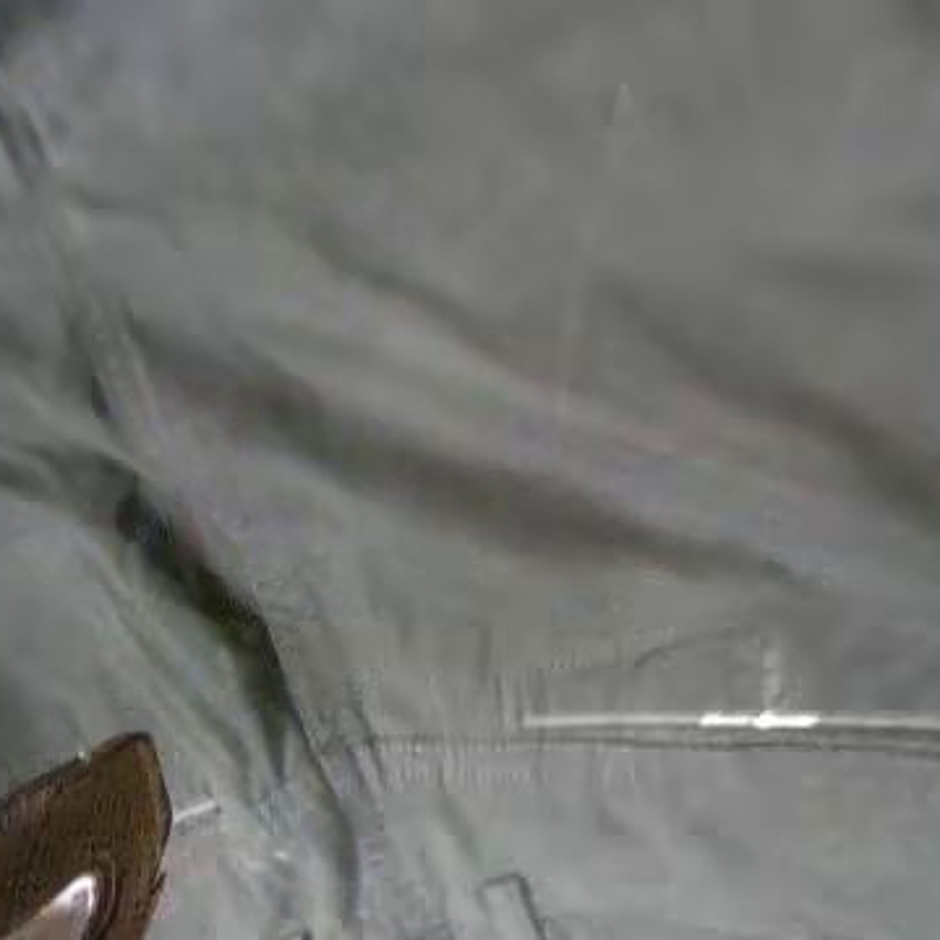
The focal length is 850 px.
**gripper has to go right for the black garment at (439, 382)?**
No

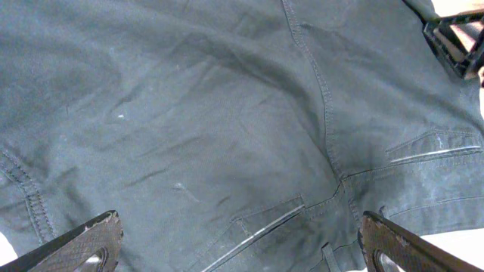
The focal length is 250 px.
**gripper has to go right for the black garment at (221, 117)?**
No

